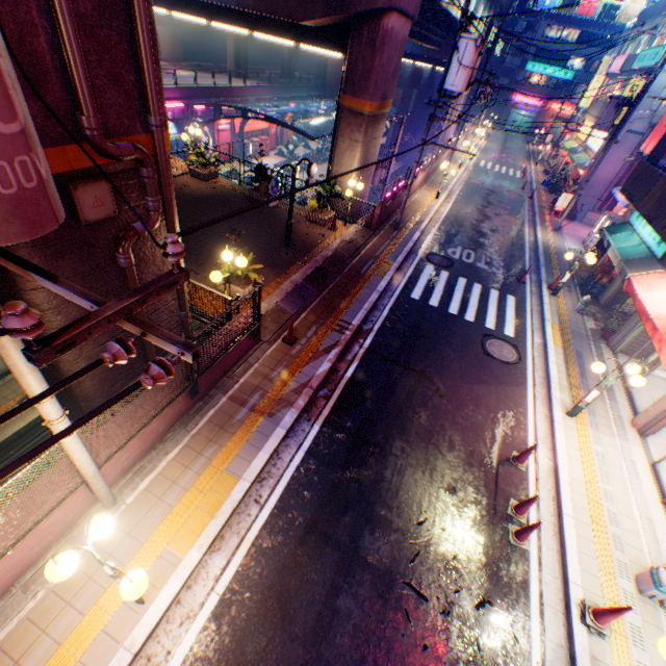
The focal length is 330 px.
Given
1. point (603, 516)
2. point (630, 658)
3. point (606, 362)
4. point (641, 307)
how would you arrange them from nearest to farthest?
point (630, 658) < point (603, 516) < point (641, 307) < point (606, 362)

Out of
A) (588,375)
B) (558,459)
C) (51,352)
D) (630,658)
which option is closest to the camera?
(51,352)

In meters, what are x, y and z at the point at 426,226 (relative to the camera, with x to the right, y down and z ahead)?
(5.30, -6.07, 18.94)

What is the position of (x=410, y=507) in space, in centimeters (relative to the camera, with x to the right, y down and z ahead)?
(164, 369, 705)

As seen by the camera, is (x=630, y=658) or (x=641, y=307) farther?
(x=641, y=307)

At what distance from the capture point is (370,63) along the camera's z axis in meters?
13.1

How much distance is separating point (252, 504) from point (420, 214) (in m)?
18.1

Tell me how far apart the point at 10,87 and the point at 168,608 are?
653 cm

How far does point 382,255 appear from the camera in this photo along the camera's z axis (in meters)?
15.0

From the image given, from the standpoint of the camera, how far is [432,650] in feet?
17.7

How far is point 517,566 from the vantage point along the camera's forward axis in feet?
21.5

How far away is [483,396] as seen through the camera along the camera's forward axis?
9.84 metres

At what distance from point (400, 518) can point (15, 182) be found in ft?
24.7

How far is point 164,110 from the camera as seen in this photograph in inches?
225

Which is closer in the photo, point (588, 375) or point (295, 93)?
point (588, 375)

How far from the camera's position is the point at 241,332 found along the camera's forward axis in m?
7.90

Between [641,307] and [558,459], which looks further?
[641,307]

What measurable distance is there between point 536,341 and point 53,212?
14.0 metres

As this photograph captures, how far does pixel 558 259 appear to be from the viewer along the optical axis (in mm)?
18344

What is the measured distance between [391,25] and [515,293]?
11735 millimetres

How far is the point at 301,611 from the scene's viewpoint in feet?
18.0

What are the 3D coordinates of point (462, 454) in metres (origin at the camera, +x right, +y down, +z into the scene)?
(3.21, 3.00, 8.25)

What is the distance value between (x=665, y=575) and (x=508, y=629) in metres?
3.10
